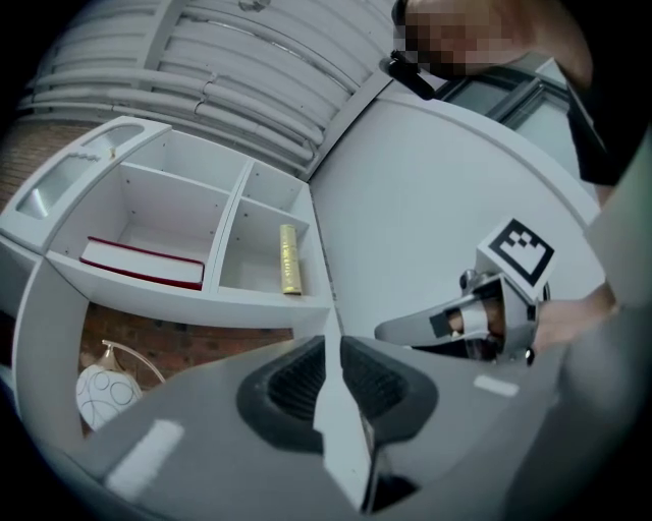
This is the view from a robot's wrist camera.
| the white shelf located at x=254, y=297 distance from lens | 30.0 centimetres. |
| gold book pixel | x=289, y=261 |
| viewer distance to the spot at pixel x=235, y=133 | 89.4 centimetres. |
